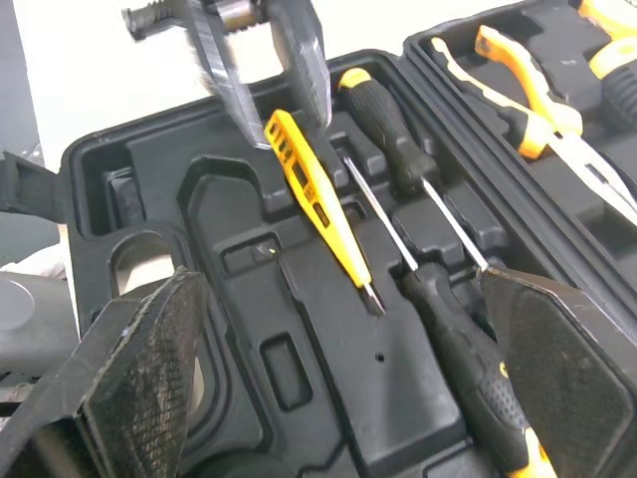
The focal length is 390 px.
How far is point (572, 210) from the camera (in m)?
0.176
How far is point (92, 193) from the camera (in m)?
0.195
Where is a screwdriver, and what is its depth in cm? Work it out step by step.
Pixel: (311, 184)
Endpoints: (313, 221), (340, 206)
Span in pixels = sqrt((340 - 313)^2 + (221 - 206)^2) = 31 px
Real span ≈ 1.5 cm
Depth = focal length * real span / span in pixels = 390 * 1.5 / 31 = 18.9 cm
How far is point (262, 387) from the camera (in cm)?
15.4
